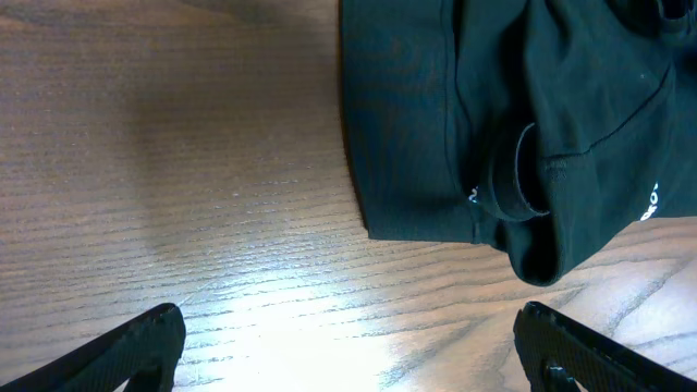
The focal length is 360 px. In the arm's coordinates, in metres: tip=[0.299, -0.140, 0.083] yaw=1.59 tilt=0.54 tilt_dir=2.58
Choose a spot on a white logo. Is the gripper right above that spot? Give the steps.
White logo: at (651, 207)
Going straight down, the gripper lands at: (293, 259)
Gap right in the image: about 0.221 m
Gap up in the image: about 0.027 m
Image right, in the arm's axes = (cos(yaw), sin(yaw)) = (cos(1.59), sin(1.59)) = (-0.019, 1.000)
Image up, in the arm's axes = (-sin(yaw), cos(yaw)) = (-1.000, -0.019)
Move = gap right * image right + gap up * image up = 0.221 * (-0.019, 1.000) + 0.027 * (-1.000, -0.019) = (-0.031, 0.220) m
Target = tip + move = (0.299, -0.140) + (-0.031, 0.220) = (0.268, 0.080) m
Length of the move = sqrt((-0.031)^2 + 0.220^2) = 0.222 m
Lined up (within 0.02 m)? 0.222 >= 0.02, so no
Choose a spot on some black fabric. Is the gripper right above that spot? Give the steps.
Black fabric: at (521, 98)
Going straight down, the gripper lands at: (293, 259)
Gap right in the image: about 0.130 m
Gap up in the image: about 0.091 m
Image right, in the arm's axes = (cos(yaw), sin(yaw)) = (cos(1.59), sin(1.59)) = (-0.019, 1.000)
Image up, in the arm's axes = (-sin(yaw), cos(yaw)) = (-1.000, -0.019)
Move = gap right * image right + gap up * image up = 0.130 * (-0.019, 1.000) + 0.091 * (-1.000, -0.019) = (-0.093, 0.128) m
Target = tip + move = (0.299, -0.140) + (-0.093, 0.128) = (0.206, -0.012) m
Length of the move = sqrt((-0.093)^2 + 0.128^2) = 0.158 m
Lined up (within 0.02 m)? 0.158 >= 0.02, so no
